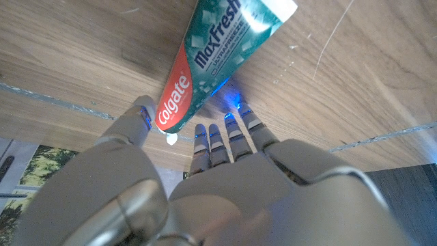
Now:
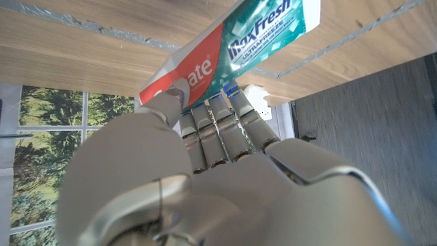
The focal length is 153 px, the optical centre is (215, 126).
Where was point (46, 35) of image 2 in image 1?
[81, 121]
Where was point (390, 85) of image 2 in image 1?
[387, 169]
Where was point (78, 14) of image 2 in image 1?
[113, 113]
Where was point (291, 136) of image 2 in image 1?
hidden
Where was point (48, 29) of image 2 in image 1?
[85, 118]
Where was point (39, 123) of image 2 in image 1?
[38, 183]
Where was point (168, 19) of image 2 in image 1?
hidden
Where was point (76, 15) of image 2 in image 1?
[111, 114]
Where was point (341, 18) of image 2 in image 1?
[327, 137]
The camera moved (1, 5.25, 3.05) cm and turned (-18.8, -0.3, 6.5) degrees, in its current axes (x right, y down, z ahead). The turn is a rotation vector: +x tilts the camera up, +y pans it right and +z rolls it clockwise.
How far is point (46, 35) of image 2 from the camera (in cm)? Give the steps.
Same point in image 1: (81, 121)
Lens distortion: small, but non-square pixels can throw off triangulation
Depth by eye ~ 21.9 cm
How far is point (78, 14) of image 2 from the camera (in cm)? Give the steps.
Same point in image 1: (113, 113)
Lens distortion: small, but non-square pixels can throw off triangulation
Depth by eye ~ 18.8 cm
